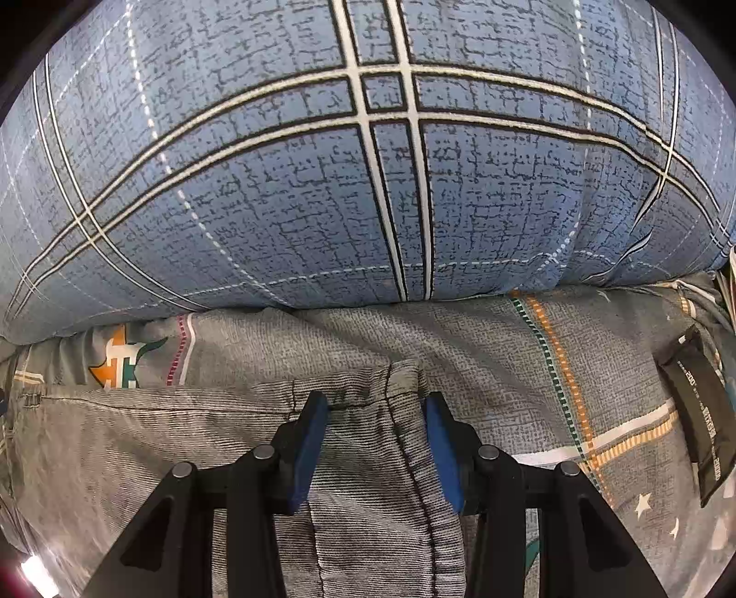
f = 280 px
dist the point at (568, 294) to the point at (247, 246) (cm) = 15.3
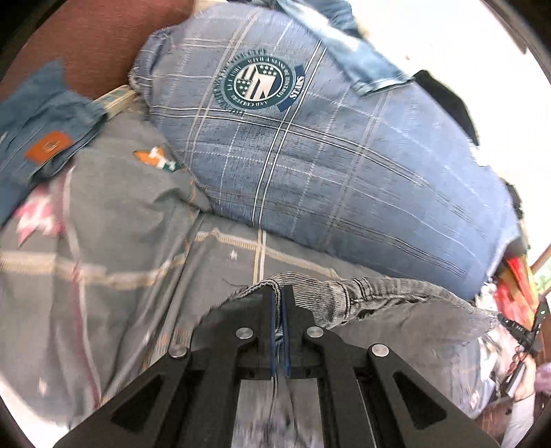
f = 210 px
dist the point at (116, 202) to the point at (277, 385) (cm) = 30.4
